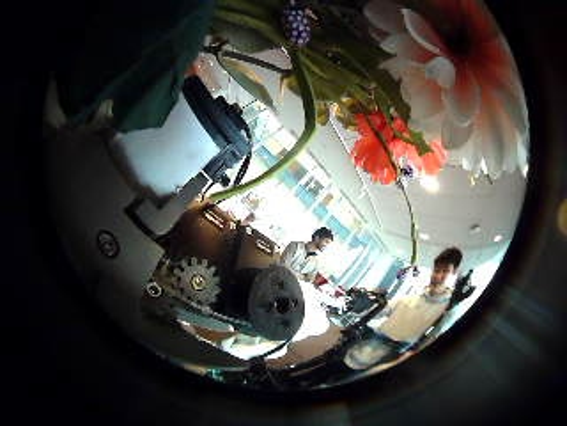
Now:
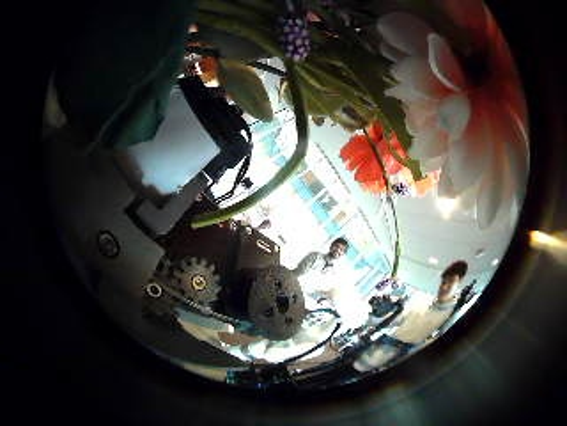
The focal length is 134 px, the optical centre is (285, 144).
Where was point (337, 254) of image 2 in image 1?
[317, 242]
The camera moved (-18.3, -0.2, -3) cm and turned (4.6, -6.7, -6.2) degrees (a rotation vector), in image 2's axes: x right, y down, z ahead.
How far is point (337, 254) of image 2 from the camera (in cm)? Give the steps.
In image 1: (317, 242)
Lens distortion: too large to triangulate
Depth ≈ 103.4 cm
